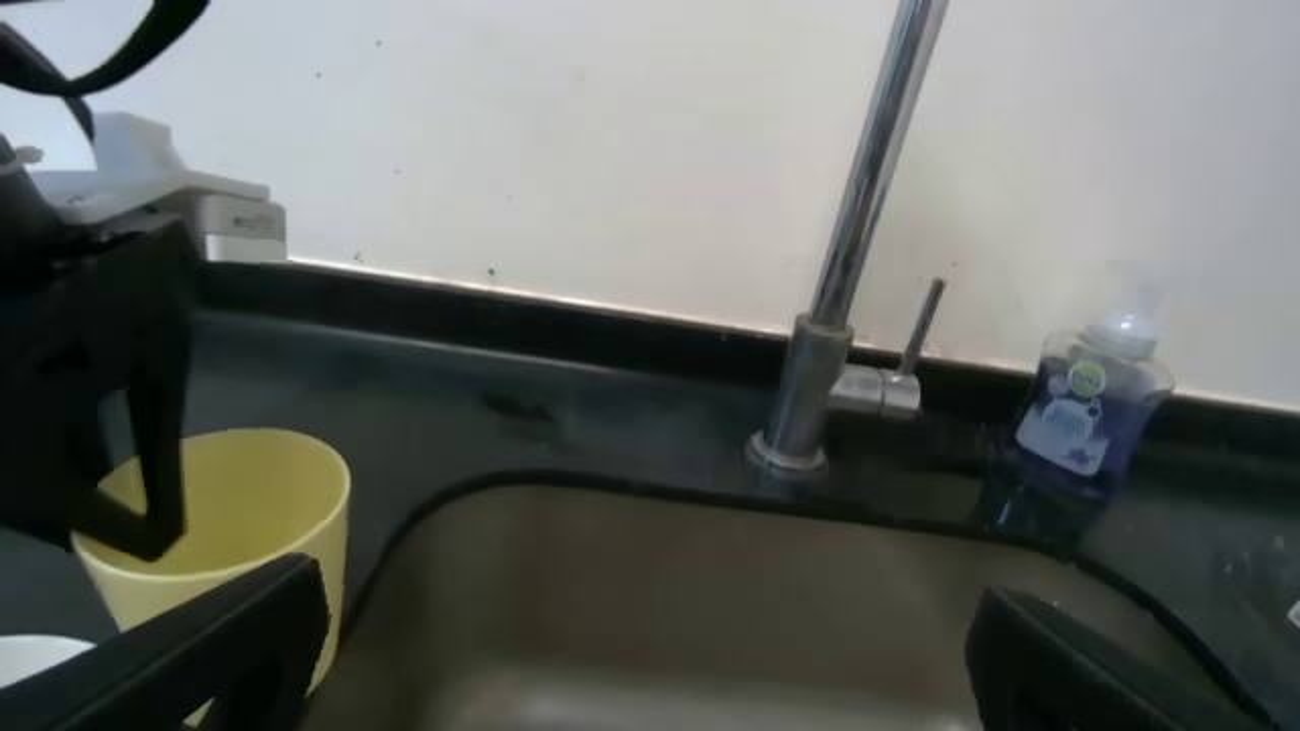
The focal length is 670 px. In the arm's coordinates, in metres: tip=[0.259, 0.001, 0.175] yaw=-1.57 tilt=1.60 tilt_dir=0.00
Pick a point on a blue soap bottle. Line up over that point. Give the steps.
Blue soap bottle: at (1087, 407)
Going straight down, the gripper lands: below the picture
Offset right in the picture ≈ 0.300 m
Offset up in the picture ≈ 0.311 m
Picture right, in the arm's axes = (cos(yaw), sin(yaw)) = (cos(-1.57), sin(-1.57)) = (0.001, -1.000)
Picture up, in the arm's axes = (-sin(yaw), cos(yaw)) = (1.000, 0.001)
Move = offset right × picture right + offset up × picture up = 0.300 × (0.001, -1.000) + 0.311 × (1.000, 0.001) = (0.311, -0.300) m
Goal = tip + move = (0.259, 0.001) + (0.311, -0.300) = (0.570, -0.299) m
Length of the move = √(0.311² + (-0.300)²) = 0.432 m
Lined up before the move (within 0.02 m)? 0.432 ≥ 0.02, so no
